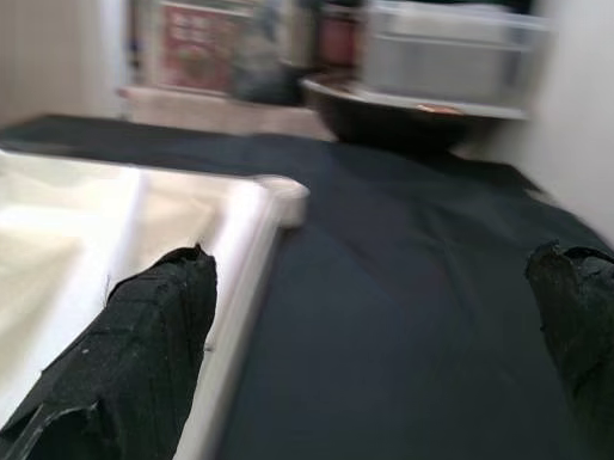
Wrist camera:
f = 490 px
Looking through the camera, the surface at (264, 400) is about 0.280 m away.
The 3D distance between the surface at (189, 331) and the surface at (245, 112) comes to 1.122 m.
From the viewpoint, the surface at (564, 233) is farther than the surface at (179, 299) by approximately 0.463 m.
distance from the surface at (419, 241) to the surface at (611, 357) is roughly 0.431 m
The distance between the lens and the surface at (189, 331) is 0.090 m.
